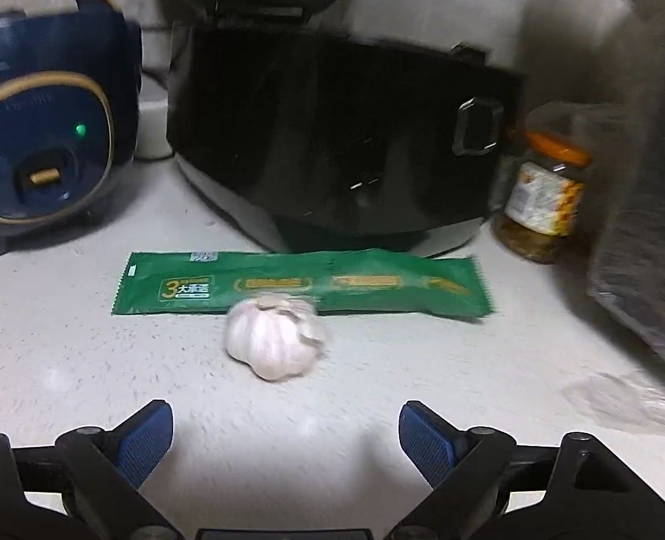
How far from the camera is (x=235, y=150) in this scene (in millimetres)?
309

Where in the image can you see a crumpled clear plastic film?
(635, 400)

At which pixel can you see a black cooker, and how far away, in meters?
(326, 138), 0.270 meters

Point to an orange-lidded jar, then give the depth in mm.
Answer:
[546, 198], 369 mm

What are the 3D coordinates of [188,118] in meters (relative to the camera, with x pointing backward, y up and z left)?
(-0.356, 0.134, 0.122)

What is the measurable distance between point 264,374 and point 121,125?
22.7 centimetres

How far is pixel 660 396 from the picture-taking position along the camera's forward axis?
0.846 feet

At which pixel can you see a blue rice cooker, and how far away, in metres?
(23, 126), 0.229 metres

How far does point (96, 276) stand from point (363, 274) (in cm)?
18.6

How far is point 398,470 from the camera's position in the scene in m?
0.192

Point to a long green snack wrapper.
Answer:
(303, 287)

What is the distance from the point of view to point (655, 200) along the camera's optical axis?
0.806ft

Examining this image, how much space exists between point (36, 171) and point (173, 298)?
0.449 feet

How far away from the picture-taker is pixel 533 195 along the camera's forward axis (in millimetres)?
377

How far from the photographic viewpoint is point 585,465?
3.15 inches

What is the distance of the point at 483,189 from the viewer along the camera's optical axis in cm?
33.8

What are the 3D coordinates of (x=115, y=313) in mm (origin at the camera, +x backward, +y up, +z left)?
(-253, -26, 135)

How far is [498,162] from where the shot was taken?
1.100ft

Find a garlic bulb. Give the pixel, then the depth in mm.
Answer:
(273, 335), 218 mm

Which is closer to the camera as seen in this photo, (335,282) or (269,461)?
(269,461)

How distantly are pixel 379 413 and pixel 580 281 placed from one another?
283 mm

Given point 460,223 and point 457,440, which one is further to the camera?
point 460,223

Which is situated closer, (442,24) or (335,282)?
(335,282)
